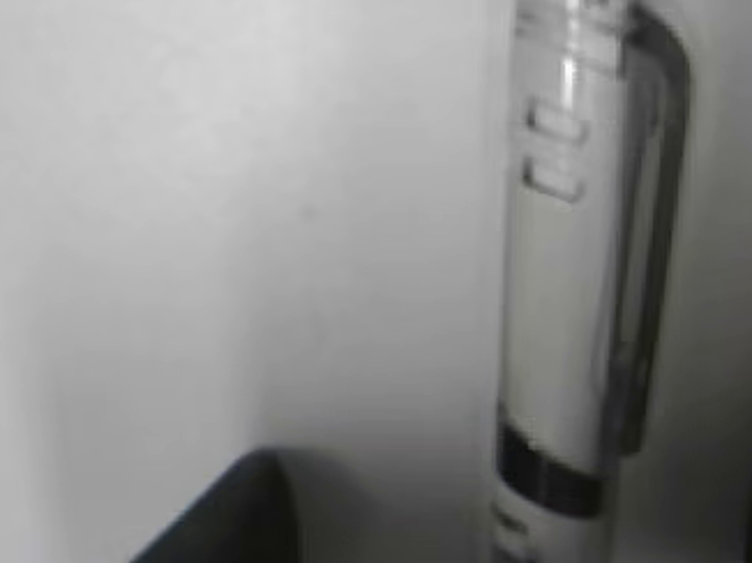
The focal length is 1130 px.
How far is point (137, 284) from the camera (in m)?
0.11
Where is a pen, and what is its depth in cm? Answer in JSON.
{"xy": [598, 70], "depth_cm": 8.8}
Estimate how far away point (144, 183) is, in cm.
10.1
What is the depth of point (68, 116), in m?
0.10
